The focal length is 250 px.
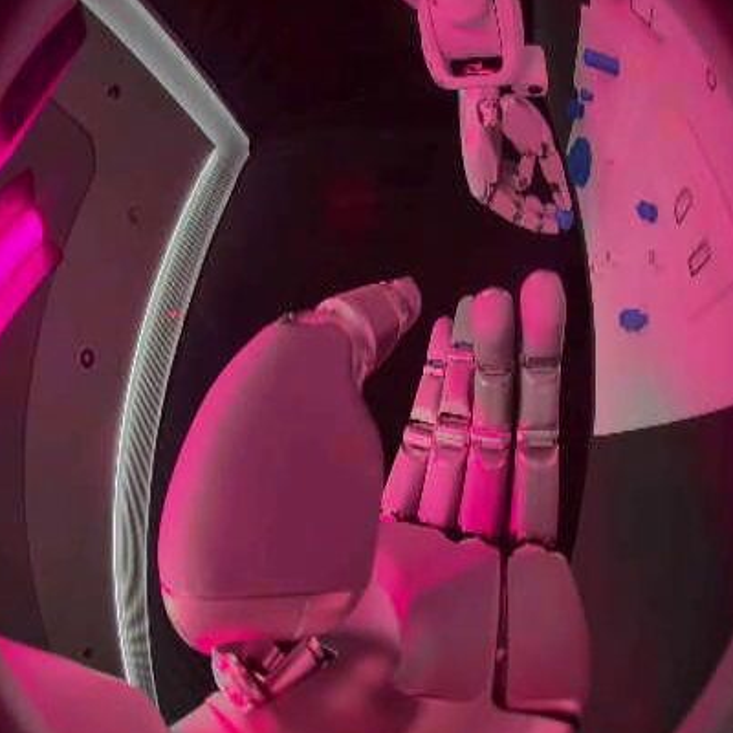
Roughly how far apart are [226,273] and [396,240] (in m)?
0.900

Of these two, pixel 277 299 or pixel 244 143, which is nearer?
pixel 277 299

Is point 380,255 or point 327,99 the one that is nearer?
point 380,255

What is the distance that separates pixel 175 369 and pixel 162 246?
568mm

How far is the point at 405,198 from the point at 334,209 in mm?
298

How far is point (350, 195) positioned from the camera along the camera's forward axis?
925 mm

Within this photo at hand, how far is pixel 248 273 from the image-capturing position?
1071 mm

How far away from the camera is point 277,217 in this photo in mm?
1071

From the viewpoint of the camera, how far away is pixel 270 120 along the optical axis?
1.267 meters

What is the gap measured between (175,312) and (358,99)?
4.443 feet

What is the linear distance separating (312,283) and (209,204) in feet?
3.342

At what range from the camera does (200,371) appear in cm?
108.9

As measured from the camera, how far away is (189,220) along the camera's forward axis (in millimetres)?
1169

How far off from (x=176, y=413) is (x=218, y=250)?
77.2 cm

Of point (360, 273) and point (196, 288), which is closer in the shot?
point (360, 273)

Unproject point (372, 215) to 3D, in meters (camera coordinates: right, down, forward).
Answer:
(0.023, -0.453, 0.866)

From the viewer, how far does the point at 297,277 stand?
3.107 ft

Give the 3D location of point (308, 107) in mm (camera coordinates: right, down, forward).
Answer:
(-347, -1246, 1163)

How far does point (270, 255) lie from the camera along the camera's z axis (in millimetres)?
1036

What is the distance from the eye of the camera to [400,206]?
0.829 meters

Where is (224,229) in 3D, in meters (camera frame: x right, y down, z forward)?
(-0.840, -0.653, 1.254)
